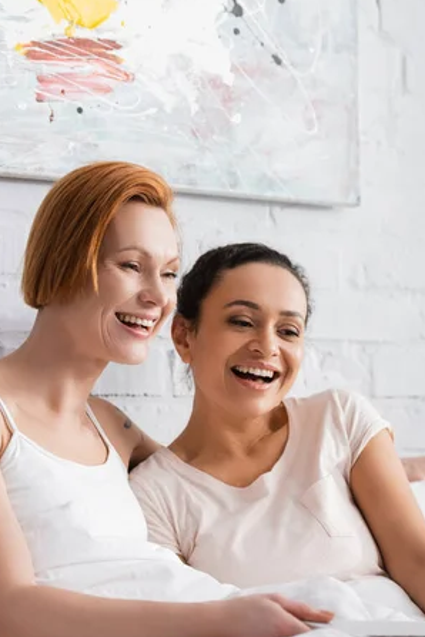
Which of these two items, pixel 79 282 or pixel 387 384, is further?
pixel 387 384

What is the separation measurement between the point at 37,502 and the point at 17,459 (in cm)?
6

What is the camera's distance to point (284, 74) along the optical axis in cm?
215

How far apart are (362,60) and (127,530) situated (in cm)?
115

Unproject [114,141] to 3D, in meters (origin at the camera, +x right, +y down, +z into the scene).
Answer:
(-0.16, -0.29, 1.95)

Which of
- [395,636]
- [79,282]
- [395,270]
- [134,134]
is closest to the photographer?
[395,636]

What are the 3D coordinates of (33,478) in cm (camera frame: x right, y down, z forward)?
(-23, 20, 149)

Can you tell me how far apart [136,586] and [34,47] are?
2.95ft

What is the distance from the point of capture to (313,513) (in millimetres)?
1717

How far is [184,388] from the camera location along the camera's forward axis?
2077 millimetres

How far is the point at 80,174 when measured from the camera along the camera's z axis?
1.63 meters

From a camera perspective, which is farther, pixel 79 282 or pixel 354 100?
pixel 354 100

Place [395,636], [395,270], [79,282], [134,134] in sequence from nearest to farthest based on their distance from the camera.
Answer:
[395,636] → [79,282] → [134,134] → [395,270]

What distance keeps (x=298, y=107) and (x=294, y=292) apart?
19.2 inches

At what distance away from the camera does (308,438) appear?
5.96 feet

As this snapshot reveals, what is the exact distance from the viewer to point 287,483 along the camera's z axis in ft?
5.80

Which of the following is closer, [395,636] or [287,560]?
[395,636]

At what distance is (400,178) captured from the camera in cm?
235

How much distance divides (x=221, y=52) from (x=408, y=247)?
0.57m

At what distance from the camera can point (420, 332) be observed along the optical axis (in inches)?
92.8

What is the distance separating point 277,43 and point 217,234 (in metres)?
0.37

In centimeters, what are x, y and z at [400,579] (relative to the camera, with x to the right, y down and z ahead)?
(27, 38, 170)

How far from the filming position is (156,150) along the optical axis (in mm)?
1986
